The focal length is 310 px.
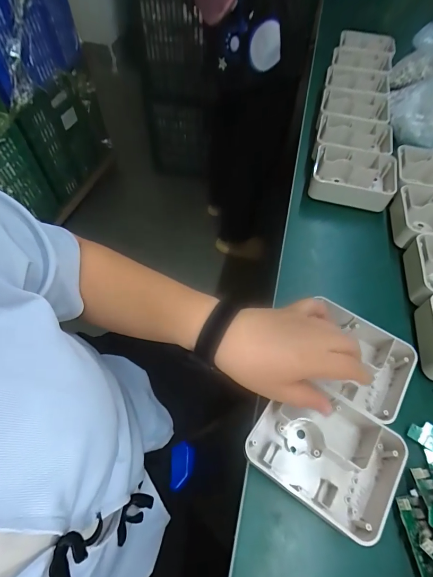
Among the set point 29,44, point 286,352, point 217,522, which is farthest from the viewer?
point 29,44

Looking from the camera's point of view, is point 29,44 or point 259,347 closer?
point 259,347

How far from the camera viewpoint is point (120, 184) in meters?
1.423

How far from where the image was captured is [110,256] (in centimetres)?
36.3

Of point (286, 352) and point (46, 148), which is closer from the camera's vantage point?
point (286, 352)

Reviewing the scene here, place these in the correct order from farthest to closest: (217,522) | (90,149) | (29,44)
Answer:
(90,149) → (29,44) → (217,522)

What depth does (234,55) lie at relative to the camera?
743 millimetres

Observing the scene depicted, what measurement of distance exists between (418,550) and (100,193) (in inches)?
58.70

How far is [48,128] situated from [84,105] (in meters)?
0.178

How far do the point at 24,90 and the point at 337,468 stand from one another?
1.286 m

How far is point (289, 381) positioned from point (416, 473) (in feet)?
0.530

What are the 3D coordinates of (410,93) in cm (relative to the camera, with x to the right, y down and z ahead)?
(38.0, -38.2, 60.7)

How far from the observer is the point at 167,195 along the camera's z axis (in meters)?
1.487

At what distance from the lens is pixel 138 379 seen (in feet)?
1.443

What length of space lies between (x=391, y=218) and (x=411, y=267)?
0.102 m

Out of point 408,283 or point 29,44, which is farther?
point 29,44

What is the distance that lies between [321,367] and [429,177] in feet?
1.414

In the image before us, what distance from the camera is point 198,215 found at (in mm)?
1505

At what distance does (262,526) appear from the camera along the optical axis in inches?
11.59

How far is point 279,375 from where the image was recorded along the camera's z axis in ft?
0.898

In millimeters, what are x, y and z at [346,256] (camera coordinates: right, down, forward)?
(198, -49, 472)

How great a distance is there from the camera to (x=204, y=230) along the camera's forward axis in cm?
153.5

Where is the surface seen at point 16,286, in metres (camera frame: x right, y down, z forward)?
(-0.146, -0.001, 0.227)
